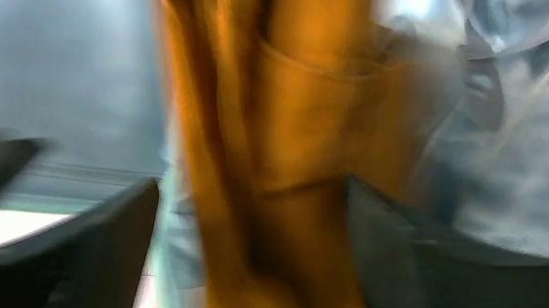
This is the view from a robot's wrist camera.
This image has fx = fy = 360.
[request] How big is the sideways gap from the hand to the cloth seen at (308,97), and which way? Tell me briefly.
[reply] Probably 21 mm to the right.
[request] How much reach is still needed along the approach axis to get level with the cloth seen at (308,97)? Tell me briefly.
[reply] 11 mm more.
